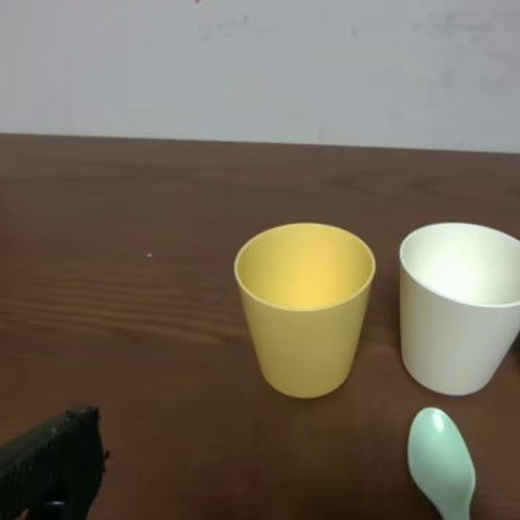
Question: left or right of the jaws: the teal spoon seen at x=439, y=461
a: left
b: right
Answer: b: right

Question: how far in front of the tool tip is the yellow cup seen at x=305, y=262, along the approach
a: 38 centimetres
b: 19 centimetres
Answer: b: 19 centimetres

Question: gripper pushed 6 centimetres where it points... still short of the teal spoon seen at x=439, y=461?
a: Yes
b: No
Answer: a: Yes

